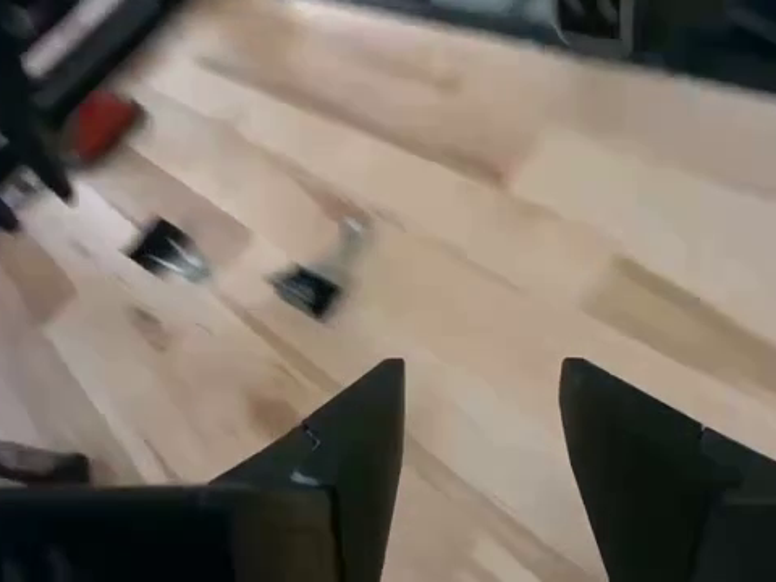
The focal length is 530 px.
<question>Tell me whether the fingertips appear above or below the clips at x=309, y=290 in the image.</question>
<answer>Below</answer>
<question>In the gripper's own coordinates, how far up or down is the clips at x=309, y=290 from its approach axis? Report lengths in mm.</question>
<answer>Down 36 mm</answer>
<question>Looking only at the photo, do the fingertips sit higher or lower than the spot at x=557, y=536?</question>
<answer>Higher</answer>
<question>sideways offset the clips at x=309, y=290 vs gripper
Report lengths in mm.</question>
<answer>Left 82 mm</answer>
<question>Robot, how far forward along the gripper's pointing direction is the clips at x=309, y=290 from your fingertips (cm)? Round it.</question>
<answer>About 16 cm</answer>
